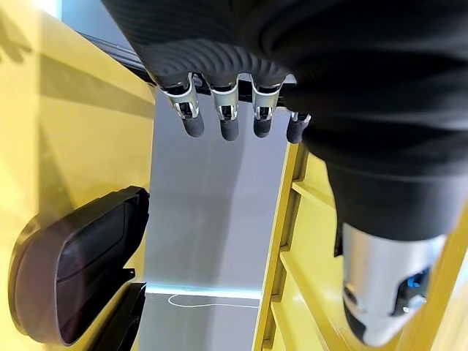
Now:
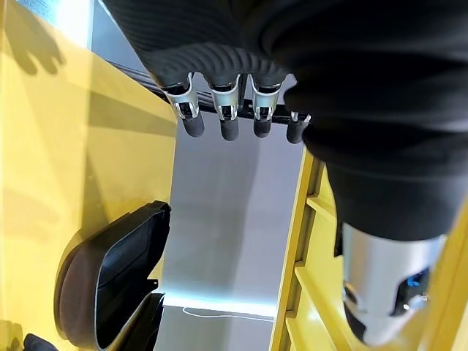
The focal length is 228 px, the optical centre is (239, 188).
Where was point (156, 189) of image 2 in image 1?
[132, 174]
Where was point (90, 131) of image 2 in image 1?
[43, 101]
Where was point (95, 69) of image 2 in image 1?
[48, 29]
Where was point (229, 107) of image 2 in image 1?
on the gripper
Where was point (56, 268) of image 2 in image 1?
[9, 259]
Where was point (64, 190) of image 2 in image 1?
[12, 169]
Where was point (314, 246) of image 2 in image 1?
[299, 231]
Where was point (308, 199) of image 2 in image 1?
[294, 184]
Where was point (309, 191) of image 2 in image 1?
[295, 176]
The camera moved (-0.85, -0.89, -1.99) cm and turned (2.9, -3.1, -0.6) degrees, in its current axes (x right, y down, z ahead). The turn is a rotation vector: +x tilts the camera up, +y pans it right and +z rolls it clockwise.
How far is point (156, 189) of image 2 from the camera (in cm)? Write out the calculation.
In image 1: (132, 174)
Lens distortion: small
With the camera's turn undone = (132, 174) rotated by (-2.9, 3.1, 0.6) degrees = (147, 185)
Parallax in x = 147 - 156 = -9 px, too small to triangulate
Depth by eye ~ 44.6 cm
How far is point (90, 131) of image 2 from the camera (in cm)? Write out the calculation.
In image 1: (43, 101)
Lens distortion: small
With the camera's turn undone = (43, 101) rotated by (-2.9, 3.1, 0.6) degrees = (67, 116)
Parallax in x = 67 - 90 = -23 px
Pixels from centre = 67 - 239 = -172 px
Depth = (focal length * move right - pixels from centre * move ahead) / parallax = (228 * (-0.85) - (-172) * (-1.99)) / (-23) = (-193.8 - 342.28) / (-23) = -536.08 / (-23) = 23.3 cm
